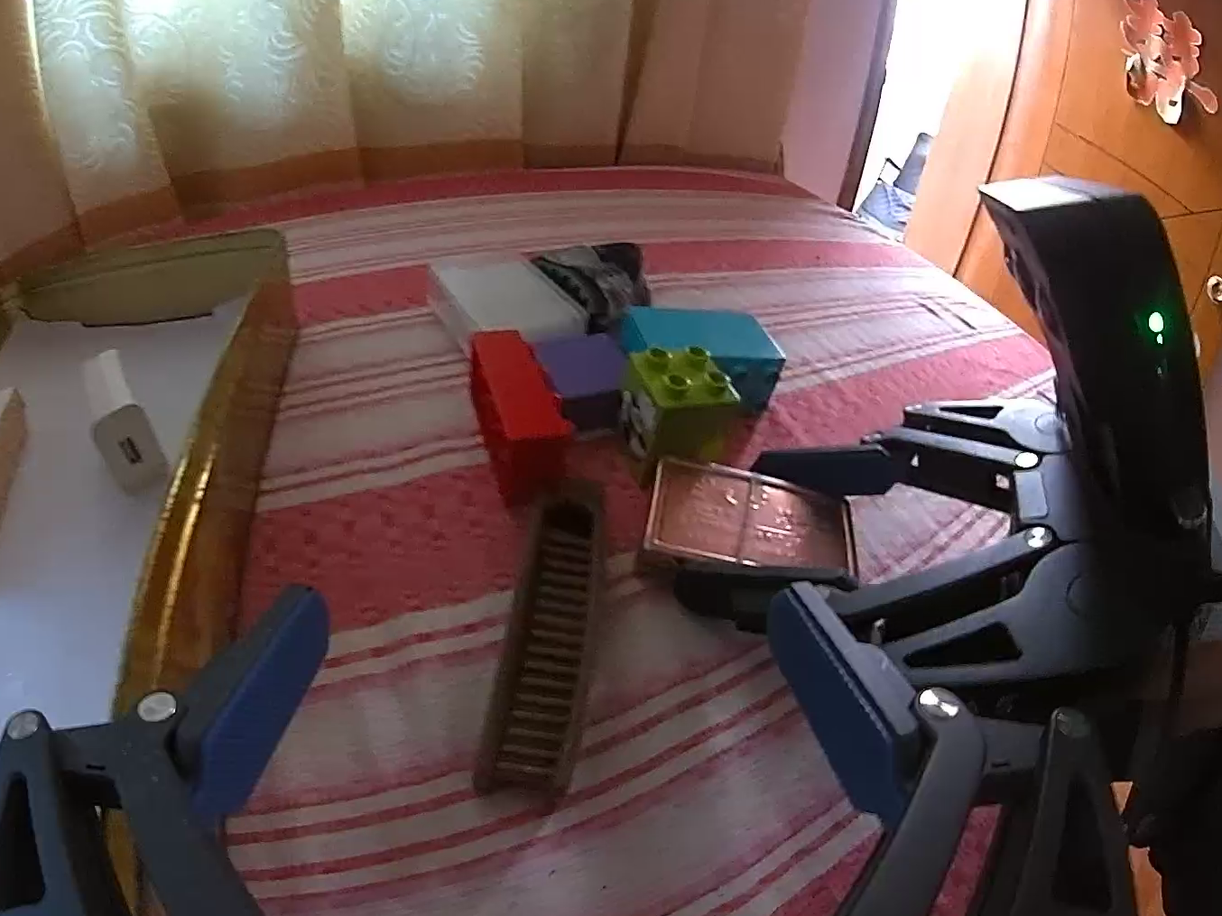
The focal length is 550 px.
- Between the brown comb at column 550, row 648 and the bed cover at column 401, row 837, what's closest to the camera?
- the bed cover
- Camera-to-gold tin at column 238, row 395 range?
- 16.2 centimeters
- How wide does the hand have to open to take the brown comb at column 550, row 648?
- 2.4 centimeters
